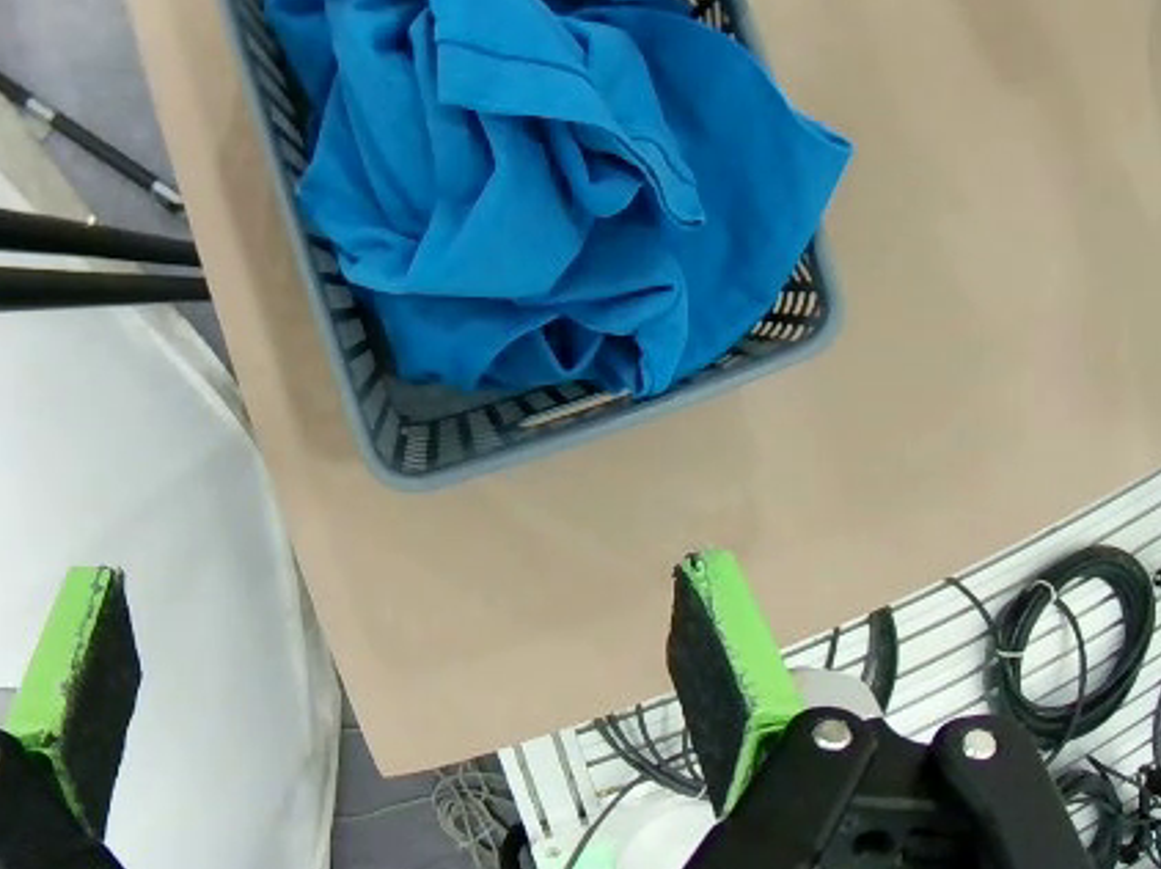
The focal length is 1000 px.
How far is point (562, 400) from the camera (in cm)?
50.1
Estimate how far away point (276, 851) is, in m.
1.062
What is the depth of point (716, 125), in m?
0.423
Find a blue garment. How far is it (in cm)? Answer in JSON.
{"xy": [532, 108], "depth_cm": 33.7}
